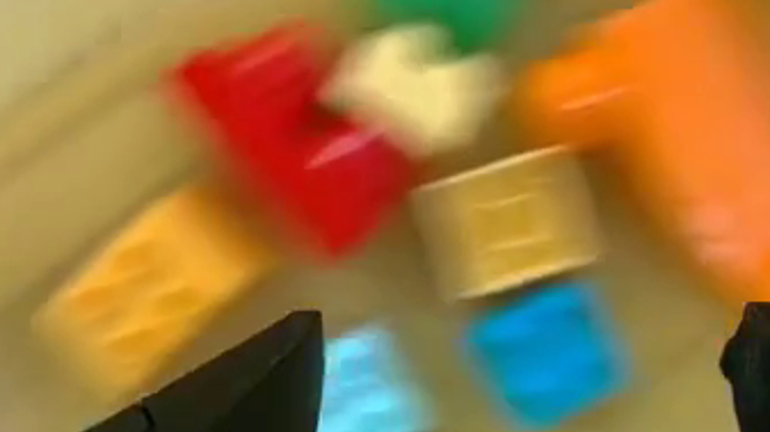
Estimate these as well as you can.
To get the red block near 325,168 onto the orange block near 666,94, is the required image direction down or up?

up

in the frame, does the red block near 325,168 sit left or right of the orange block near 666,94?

left

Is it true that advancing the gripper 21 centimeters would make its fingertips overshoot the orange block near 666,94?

yes

